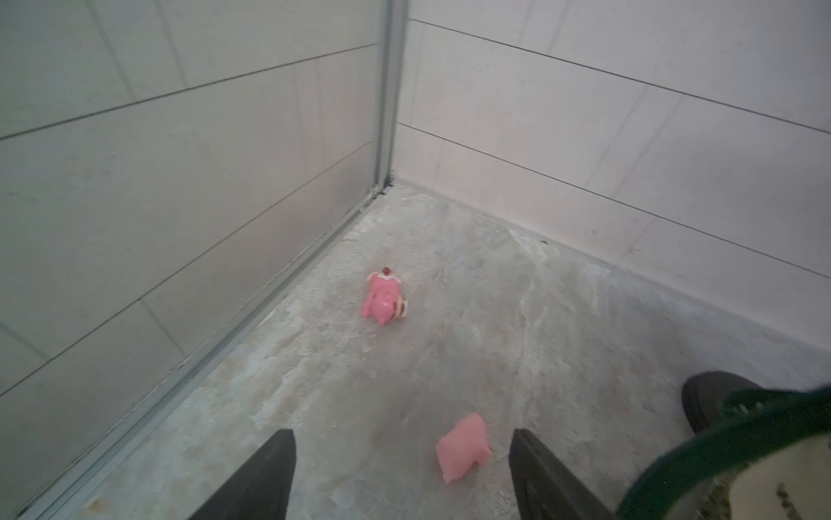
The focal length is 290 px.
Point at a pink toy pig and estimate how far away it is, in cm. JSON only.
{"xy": [381, 300], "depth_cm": 29.9}
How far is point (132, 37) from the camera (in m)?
0.159
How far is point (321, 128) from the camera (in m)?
0.333
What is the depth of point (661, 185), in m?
0.379
